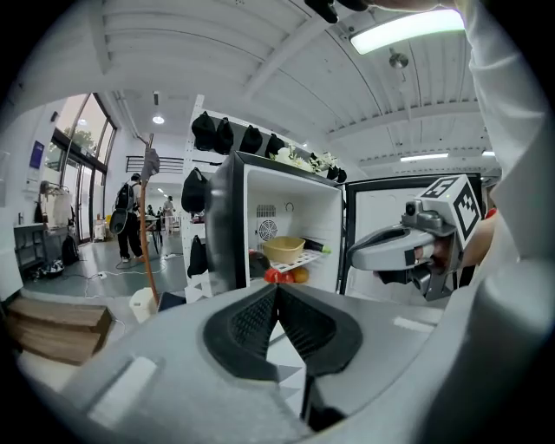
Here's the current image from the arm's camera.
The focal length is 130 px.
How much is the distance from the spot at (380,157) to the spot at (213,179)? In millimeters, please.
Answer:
Roughly 4659 mm.
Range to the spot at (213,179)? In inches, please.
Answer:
Roughly 12.1 in.
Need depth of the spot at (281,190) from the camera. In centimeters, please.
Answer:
Roughly 44.3 cm.
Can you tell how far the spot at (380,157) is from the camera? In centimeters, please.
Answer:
Roughly 310.9 cm.
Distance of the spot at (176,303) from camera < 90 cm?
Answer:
Yes.
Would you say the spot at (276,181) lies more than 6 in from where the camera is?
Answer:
Yes.
